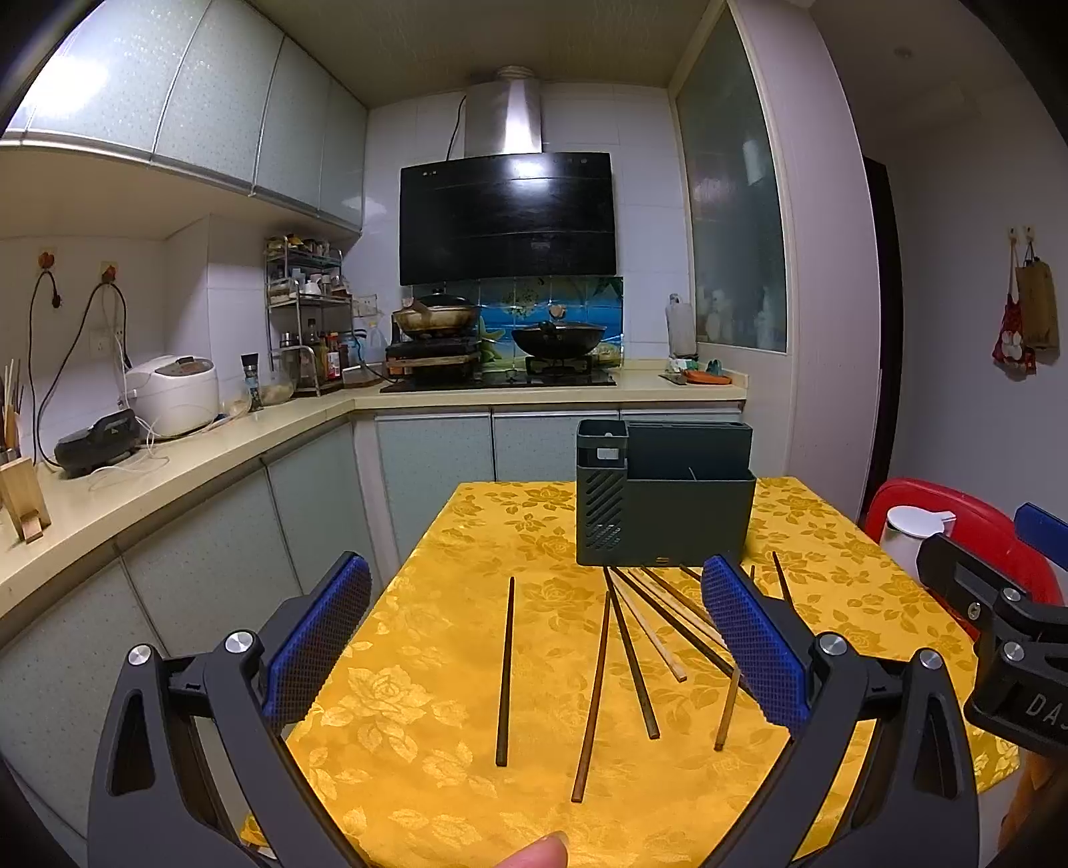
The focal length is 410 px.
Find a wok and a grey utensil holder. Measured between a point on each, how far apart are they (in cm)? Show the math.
Wok: at (554, 342), depth: about 125.4 cm
Grey utensil holder: at (665, 493), depth: about 43.6 cm
Gap in the image plane: about 37.8 cm
Depth gap = 125.4 - 43.6 = 81.8 cm
Total distance = sqrt(gap in the image plane^2 + depth gap^2) = sqrt(37.8^2 + 81.8^2) = 90.1 cm
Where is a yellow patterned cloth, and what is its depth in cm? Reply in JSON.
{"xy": [394, 746], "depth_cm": 23.0}
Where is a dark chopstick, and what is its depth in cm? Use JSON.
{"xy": [628, 646], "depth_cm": 33.6}
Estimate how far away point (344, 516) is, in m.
1.12
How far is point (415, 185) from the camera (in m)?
1.37
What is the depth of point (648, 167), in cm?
142.1
